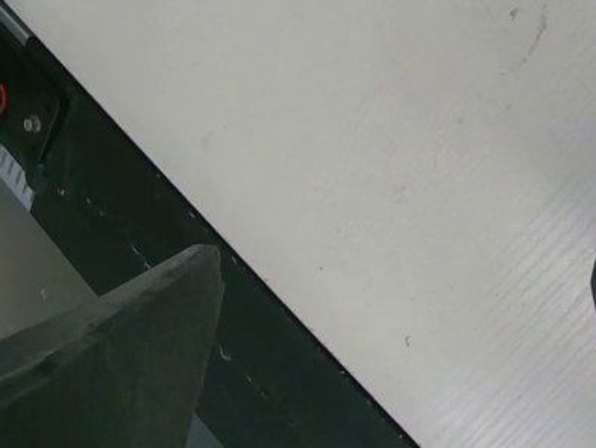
How much farther from the camera is the spot at pixel [173, 34] than the spot at pixel [411, 50]?
[A] 0.06 m
[B] 0.10 m
[C] 0.17 m
[D] 0.03 m
-> B
I'm wondering how far the spot at pixel [23, 158] is from the spot at pixel [173, 34].
[A] 0.36 m
[B] 0.20 m
[C] 0.64 m
[D] 0.11 m
-> B
Depth of the spot at pixel [440, 119] from the viewer?
[A] 0.65 m
[B] 1.26 m
[C] 0.34 m
-> C
Give me the depth of the spot at pixel [296, 334].
[A] 0.44 m
[B] 0.63 m
-> A
Work out how far the spot at pixel [23, 158] is from the camera's viewpoint.
[A] 0.21 m
[B] 0.34 m
[C] 0.57 m
-> C
how far away is the spot at pixel [296, 334] from the spot at pixel [411, 50]
[A] 0.38 m
[B] 0.20 m
[C] 0.10 m
-> B
